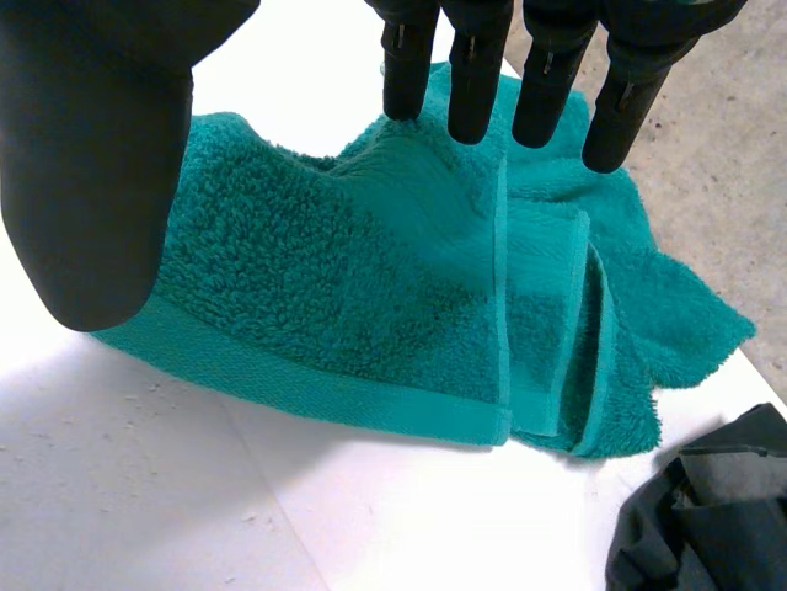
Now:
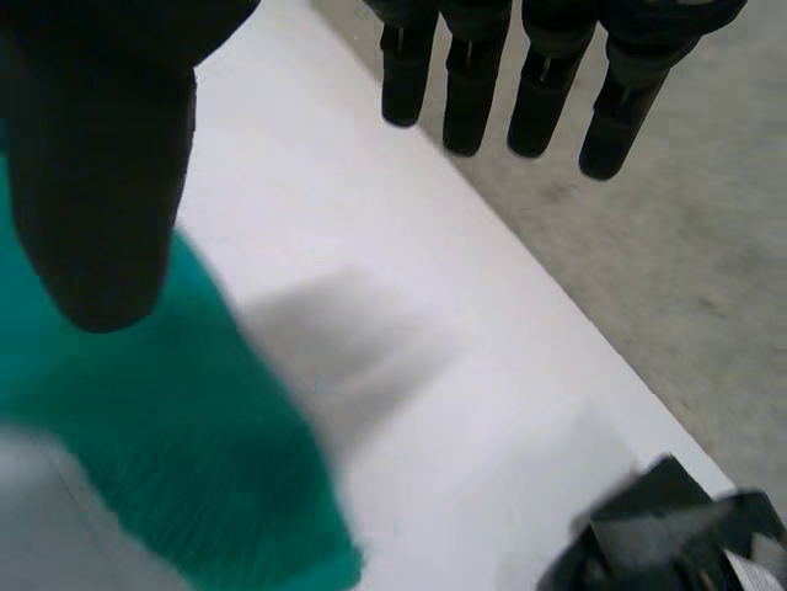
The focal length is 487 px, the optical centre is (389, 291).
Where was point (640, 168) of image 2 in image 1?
[755, 100]
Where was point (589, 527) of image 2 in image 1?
[677, 461]
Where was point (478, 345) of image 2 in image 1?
hidden
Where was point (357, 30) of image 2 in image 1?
out of view
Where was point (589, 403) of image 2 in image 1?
hidden
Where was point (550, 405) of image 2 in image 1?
hidden
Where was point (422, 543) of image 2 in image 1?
[511, 450]
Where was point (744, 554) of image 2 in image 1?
out of view
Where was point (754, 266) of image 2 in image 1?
out of view
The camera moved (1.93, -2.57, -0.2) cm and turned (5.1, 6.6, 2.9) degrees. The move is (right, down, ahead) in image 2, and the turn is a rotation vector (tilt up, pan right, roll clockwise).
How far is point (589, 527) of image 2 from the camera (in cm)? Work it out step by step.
Same point in image 1: (677, 461)
Lens distortion: small
With the camera's turn undone = (677, 461) rotated by (-5.1, -6.6, -2.9) degrees = (623, 486)
Shift in y = 486 - 527 = -41 px
Pixels from centre = 486 - 291 = 195 px
Depth = (focal length * move down - pixels from centre * move ahead) / shift = (487 * (-2.57) - 195 * (-0.2)) / (-41) = (-1251.59 - (-39)) / (-41) = -1212.59 / (-41) = 29.6 cm
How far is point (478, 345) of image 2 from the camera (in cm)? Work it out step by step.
Same point in image 1: hidden, so can't triangulate
Estimated depth ~ 37.3 cm
